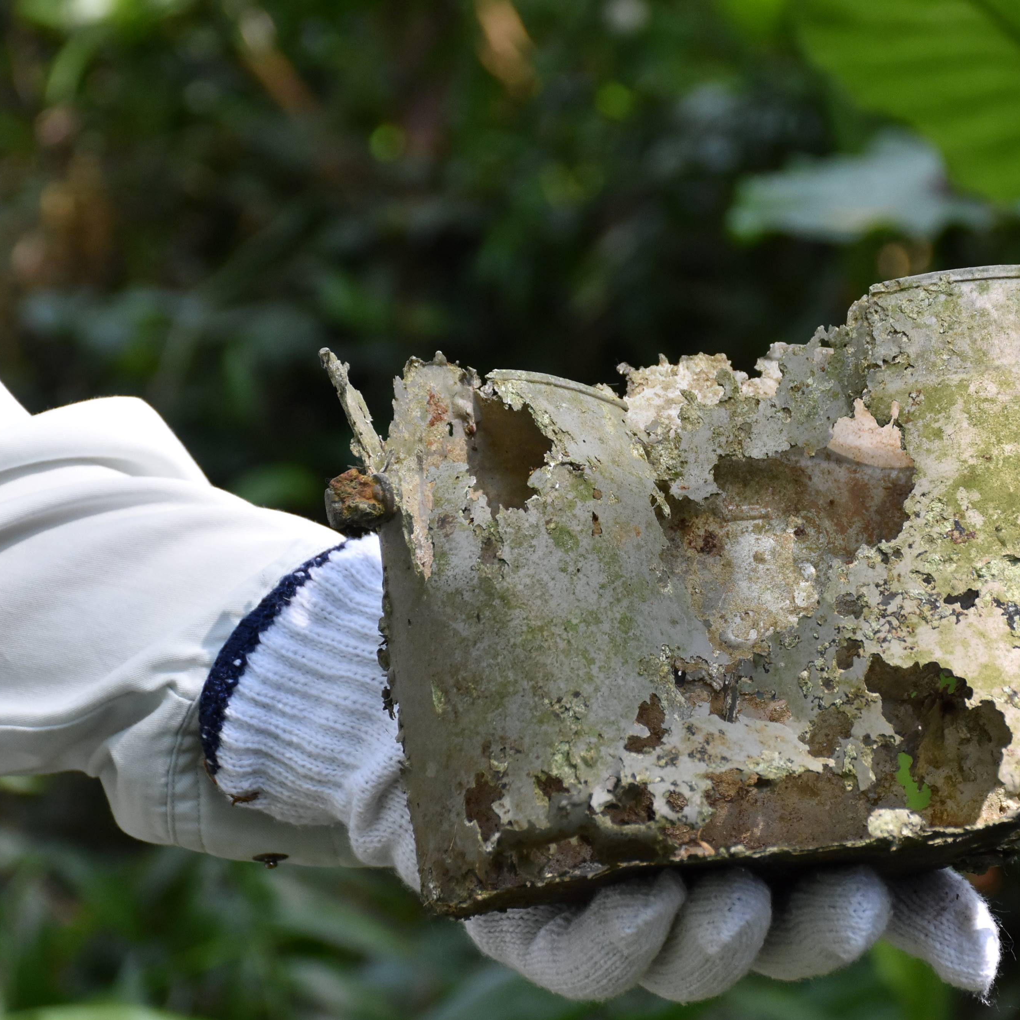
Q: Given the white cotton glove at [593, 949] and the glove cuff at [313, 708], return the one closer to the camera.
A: white cotton glove
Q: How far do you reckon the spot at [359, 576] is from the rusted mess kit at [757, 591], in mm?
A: 112
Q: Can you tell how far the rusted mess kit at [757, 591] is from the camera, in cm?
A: 40.9
